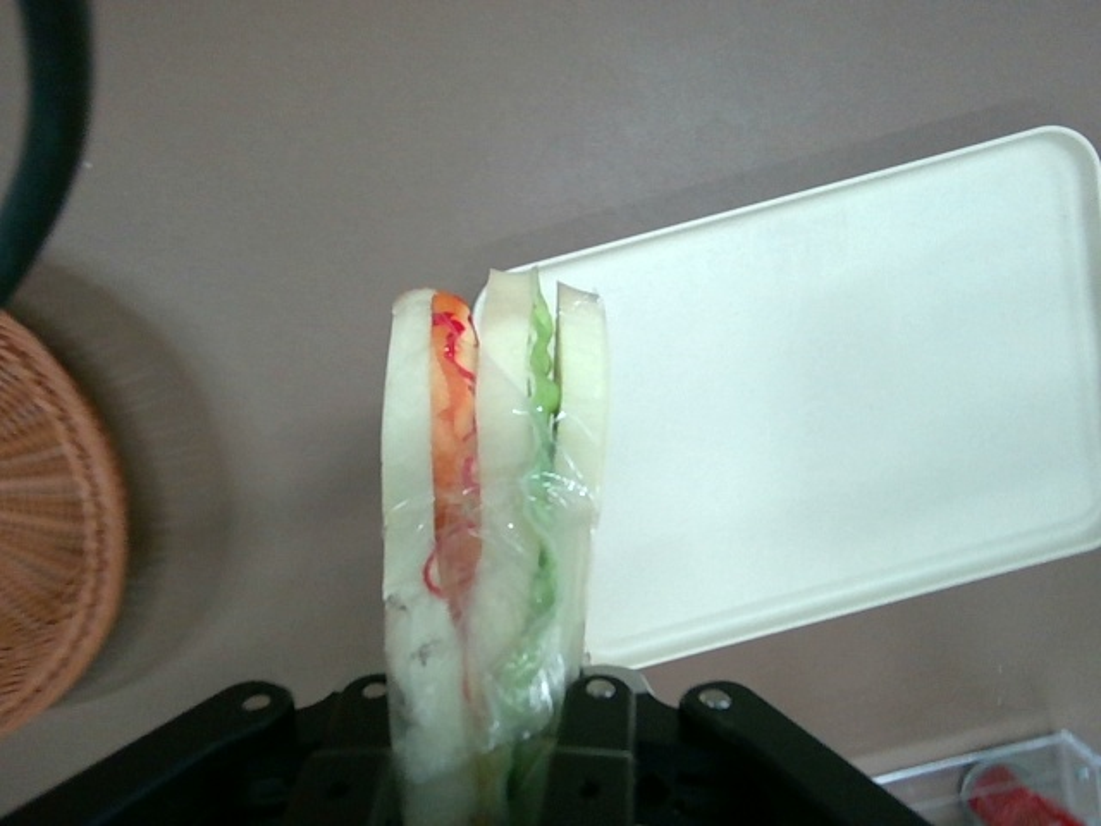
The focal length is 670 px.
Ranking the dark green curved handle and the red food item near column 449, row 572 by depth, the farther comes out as the dark green curved handle.
